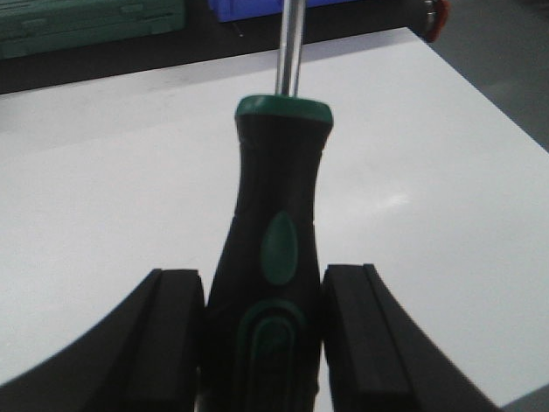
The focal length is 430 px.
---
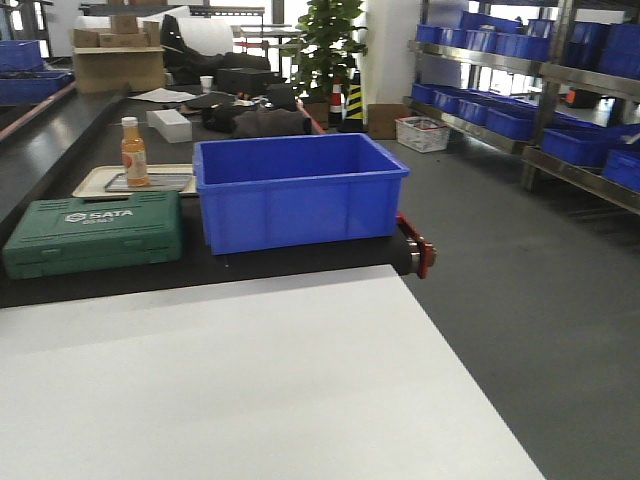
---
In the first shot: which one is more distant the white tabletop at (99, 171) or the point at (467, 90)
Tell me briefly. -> That's the point at (467, 90).
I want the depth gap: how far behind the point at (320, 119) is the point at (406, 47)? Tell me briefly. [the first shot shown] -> 77.4 centimeters farther.
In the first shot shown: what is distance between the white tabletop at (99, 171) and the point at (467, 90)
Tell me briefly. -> My estimate is 65.6 centimeters.
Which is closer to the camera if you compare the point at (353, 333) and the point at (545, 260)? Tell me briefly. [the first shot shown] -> The point at (353, 333) is nearer the lens.
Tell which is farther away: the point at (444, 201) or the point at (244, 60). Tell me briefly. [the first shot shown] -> The point at (244, 60) is farther.
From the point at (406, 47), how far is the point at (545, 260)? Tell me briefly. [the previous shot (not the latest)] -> Close to 50.3 centimeters.
